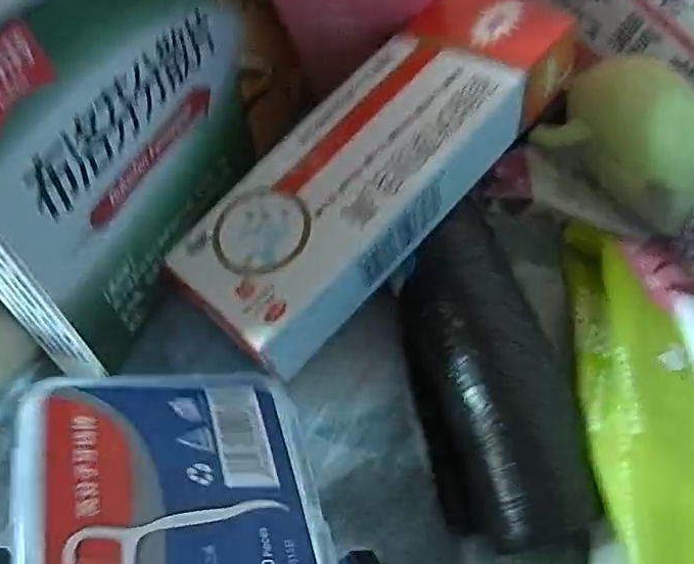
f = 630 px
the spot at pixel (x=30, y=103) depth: 4.6 inches.
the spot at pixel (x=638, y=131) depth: 7.6 inches.
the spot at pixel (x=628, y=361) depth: 6.2 inches.
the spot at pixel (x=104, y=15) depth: 5.2 inches.
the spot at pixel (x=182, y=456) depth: 4.4 inches.
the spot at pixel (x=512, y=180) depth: 8.7 inches.
